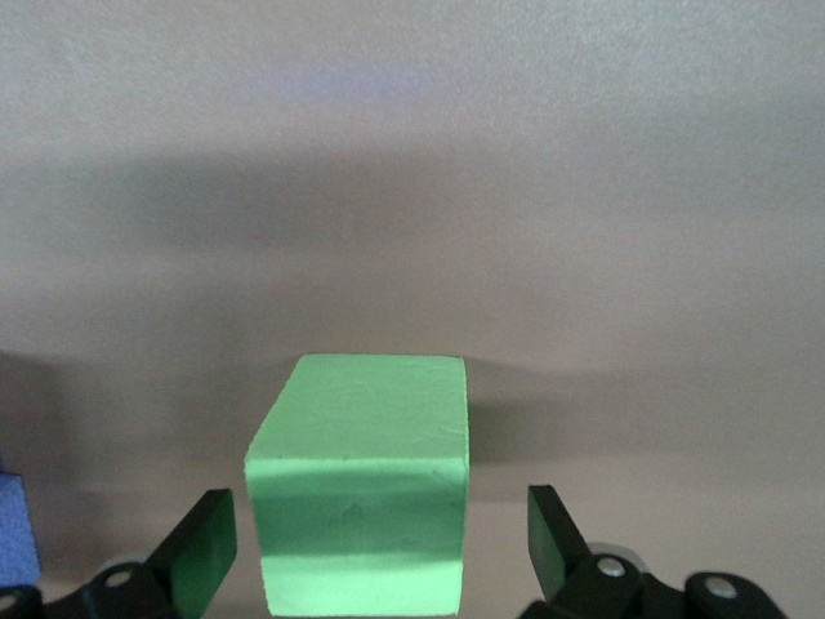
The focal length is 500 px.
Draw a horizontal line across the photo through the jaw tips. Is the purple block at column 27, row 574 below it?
yes

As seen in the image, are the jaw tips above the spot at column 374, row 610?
yes

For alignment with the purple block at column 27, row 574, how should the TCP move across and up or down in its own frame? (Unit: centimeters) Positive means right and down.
[-16, 6]

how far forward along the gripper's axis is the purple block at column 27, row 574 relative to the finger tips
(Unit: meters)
0.05

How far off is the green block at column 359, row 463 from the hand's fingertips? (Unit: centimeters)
5

